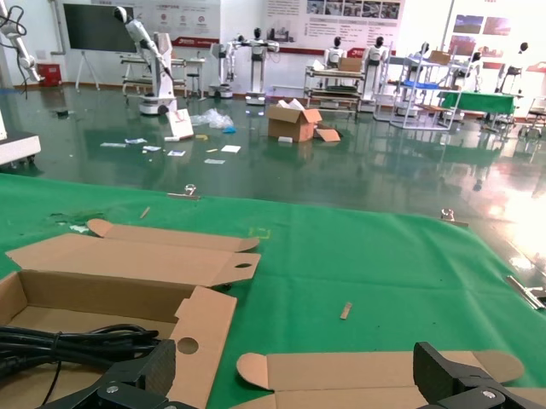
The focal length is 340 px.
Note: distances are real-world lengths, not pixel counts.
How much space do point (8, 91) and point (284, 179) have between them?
201.86 inches

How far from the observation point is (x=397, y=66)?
5.336 meters

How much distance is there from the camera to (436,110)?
16.285 ft

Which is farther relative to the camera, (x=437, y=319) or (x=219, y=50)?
(x=219, y=50)

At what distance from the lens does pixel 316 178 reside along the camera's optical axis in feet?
10.369

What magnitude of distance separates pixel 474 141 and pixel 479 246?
4774 millimetres

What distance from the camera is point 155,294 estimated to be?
1.303 feet

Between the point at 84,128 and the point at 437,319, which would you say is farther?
the point at 84,128

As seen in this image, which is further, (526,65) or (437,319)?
(526,65)

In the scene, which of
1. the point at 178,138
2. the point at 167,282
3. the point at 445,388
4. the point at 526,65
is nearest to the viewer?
the point at 445,388

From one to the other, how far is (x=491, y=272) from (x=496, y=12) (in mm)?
6120

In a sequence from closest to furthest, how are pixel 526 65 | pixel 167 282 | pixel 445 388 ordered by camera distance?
1. pixel 445 388
2. pixel 167 282
3. pixel 526 65

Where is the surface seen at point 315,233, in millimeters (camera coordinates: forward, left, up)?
(642, -77, -52)

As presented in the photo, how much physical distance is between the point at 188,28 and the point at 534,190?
5278mm

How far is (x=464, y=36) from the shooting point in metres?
5.121

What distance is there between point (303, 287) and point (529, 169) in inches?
173.17

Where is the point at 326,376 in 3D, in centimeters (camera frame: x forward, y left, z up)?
(35.1, -5.4, -17.9)

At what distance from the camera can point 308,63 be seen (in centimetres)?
559.2

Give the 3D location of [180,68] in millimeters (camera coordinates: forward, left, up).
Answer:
(5496, 1560, 2286)

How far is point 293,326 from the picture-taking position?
1.382 feet

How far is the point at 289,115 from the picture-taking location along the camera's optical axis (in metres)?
4.027

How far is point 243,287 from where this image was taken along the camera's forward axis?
19.10 inches

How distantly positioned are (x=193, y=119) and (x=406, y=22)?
366.9 cm
